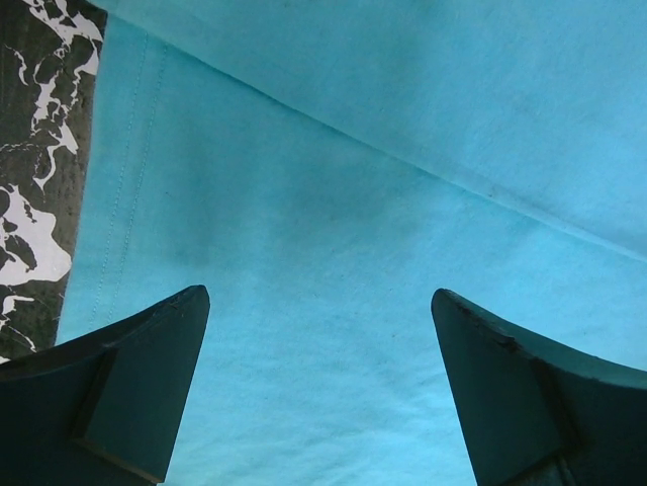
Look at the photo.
Find the distance between the spot at (x=366, y=101) and the camera. Measure in mm.

147

Find the distance between the spot at (x=159, y=198) and the camera. Measure in mm.

150

Find the distance between the spot at (x=532, y=196) and the camera. Measure in mm.

178

Find the distance between the spot at (x=339, y=374) and the camera. Measure in mm.

204

Find the distance between the spot at (x=481, y=92) and the camera. Measure in mm.

153

Find the distance between the spot at (x=373, y=396) and the camera. Measure in mm.

215

What is the distance between the camera and the spot at (x=201, y=54)? Measure in mm.

131

